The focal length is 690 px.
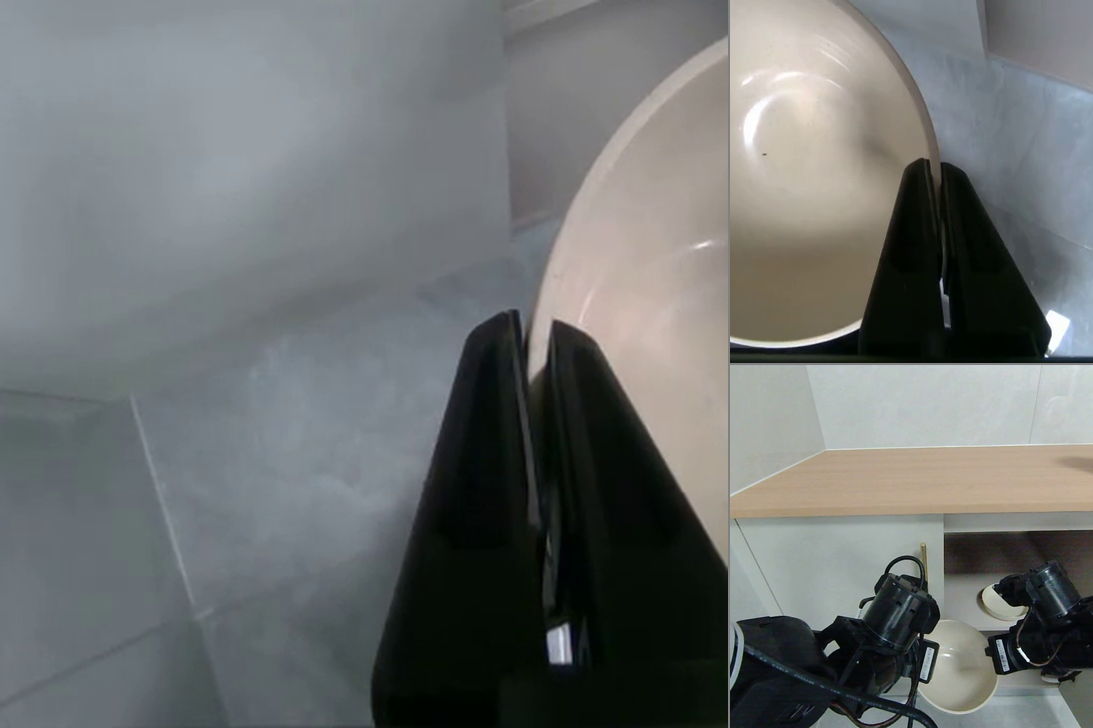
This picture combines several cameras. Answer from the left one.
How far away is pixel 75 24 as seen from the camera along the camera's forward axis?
0.23 meters

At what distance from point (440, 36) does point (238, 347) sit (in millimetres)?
443

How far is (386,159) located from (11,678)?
427 mm

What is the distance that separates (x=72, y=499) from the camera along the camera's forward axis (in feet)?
2.04

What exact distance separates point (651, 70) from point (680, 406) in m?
0.58

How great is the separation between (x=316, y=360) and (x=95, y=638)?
31.8 cm

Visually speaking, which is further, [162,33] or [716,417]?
[162,33]

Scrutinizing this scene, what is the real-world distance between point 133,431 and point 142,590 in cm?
16.1

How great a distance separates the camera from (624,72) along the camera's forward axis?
0.64m

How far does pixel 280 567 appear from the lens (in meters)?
0.73

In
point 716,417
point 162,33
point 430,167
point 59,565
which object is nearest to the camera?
point 716,417

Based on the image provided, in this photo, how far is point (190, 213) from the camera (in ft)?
1.25

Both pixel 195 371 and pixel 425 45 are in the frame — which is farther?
pixel 195 371

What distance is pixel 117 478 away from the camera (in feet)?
2.28

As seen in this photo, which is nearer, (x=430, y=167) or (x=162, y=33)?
(x=162, y=33)

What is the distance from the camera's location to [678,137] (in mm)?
130

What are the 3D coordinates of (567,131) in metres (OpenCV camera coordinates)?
(0.196, -0.225, 0.643)

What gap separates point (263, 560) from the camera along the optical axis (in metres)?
0.73

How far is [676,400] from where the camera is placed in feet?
0.55

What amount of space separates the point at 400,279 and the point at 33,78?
0.43 m

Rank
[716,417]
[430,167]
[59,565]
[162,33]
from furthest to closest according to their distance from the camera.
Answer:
[59,565]
[430,167]
[162,33]
[716,417]

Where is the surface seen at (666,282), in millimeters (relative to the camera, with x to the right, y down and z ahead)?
(76, -20, 163)

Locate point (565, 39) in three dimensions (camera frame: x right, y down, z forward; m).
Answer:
(0.194, -0.315, 0.644)
